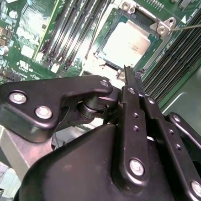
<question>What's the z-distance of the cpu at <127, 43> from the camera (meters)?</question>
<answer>about 0.198 meters</answer>
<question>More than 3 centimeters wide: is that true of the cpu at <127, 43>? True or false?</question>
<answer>true</answer>
